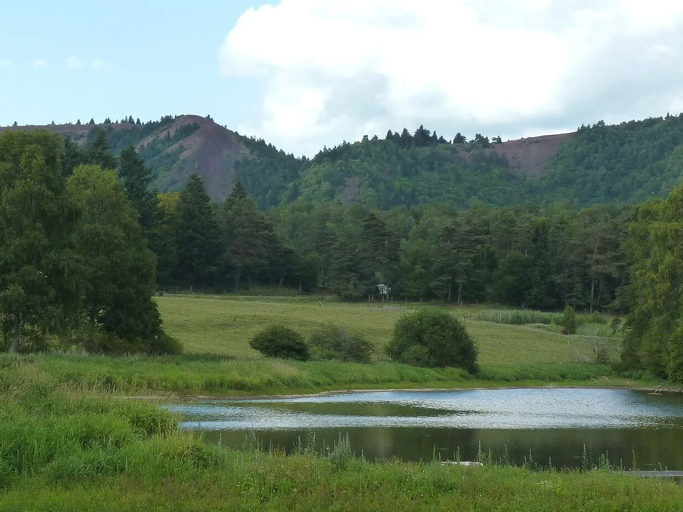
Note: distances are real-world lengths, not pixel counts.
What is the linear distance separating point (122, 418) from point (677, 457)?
58.1 ft

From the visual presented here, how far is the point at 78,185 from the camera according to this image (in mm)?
72961

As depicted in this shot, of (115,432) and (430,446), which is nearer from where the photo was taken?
(115,432)

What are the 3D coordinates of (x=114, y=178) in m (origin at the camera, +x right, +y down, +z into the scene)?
(-15.68, -5.37, 74.81)

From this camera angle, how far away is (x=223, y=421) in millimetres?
40932

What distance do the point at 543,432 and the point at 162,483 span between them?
23.4 meters

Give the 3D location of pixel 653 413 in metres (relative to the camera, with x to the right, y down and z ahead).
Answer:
(15.66, 7.93, 54.87)

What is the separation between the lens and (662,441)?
39.1 metres

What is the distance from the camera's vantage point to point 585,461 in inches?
1120

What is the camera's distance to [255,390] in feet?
195

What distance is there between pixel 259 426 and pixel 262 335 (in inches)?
1386

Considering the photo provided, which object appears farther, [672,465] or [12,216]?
[12,216]

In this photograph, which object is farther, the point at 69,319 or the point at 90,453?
the point at 69,319

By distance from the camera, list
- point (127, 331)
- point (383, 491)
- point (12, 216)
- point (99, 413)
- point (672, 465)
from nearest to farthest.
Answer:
point (383, 491)
point (99, 413)
point (672, 465)
point (12, 216)
point (127, 331)

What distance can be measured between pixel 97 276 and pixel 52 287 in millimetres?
8102

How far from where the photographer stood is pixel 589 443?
121 ft

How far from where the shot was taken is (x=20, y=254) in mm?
61420

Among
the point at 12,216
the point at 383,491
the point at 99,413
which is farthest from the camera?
the point at 12,216

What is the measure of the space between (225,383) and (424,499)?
129 feet

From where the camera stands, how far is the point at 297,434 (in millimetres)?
36482

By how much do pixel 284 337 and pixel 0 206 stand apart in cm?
2200

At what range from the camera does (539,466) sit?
27950mm

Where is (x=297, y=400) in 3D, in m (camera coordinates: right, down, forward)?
(-2.35, 7.73, 58.06)
